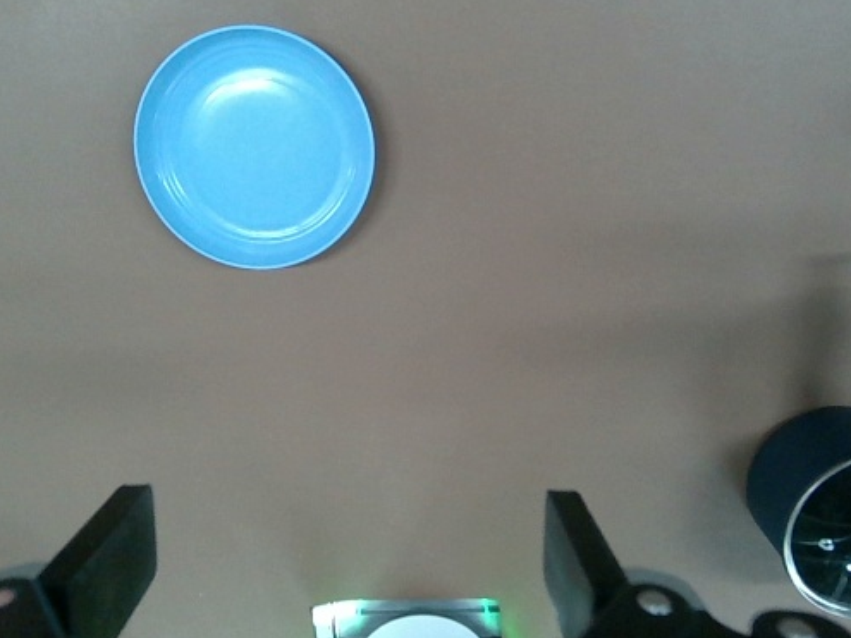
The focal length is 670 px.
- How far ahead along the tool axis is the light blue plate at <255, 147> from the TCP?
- 41.7 cm
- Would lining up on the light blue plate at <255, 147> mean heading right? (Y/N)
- N
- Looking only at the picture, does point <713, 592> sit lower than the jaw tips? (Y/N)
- Y
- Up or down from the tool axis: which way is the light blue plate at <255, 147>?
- up
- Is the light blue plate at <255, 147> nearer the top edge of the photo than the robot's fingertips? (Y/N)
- Y
